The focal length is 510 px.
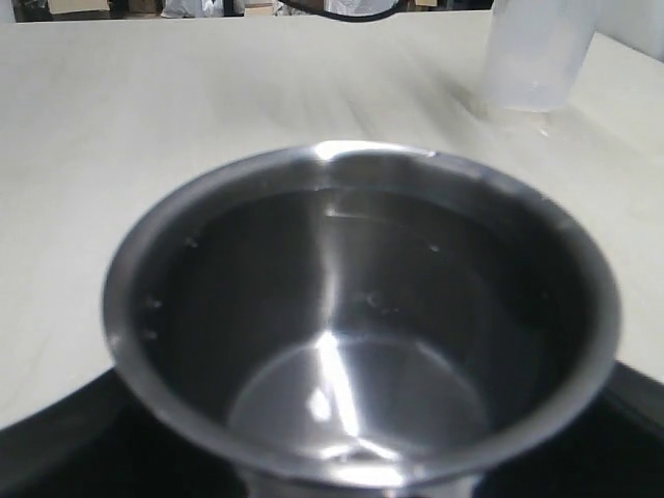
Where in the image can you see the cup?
(353,312)

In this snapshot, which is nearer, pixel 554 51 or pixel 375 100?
pixel 554 51

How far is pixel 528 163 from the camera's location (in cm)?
34.5

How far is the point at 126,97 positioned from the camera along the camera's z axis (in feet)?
1.33

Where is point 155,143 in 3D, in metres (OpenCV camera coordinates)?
(-0.119, -0.059, 0.348)

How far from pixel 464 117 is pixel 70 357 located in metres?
0.32

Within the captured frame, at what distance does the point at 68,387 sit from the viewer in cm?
19.2

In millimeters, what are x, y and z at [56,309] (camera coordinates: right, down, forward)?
(-119, 34, 224)

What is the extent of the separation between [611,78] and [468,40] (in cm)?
15.3

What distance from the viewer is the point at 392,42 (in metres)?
0.55

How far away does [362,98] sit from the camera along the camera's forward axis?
42.7cm

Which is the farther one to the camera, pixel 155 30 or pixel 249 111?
pixel 155 30

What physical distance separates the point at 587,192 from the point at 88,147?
0.32 meters

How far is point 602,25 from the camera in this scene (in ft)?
1.99

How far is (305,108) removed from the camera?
0.41m

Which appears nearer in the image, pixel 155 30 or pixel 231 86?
pixel 231 86

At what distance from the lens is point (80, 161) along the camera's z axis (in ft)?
1.07

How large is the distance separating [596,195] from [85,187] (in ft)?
1.00
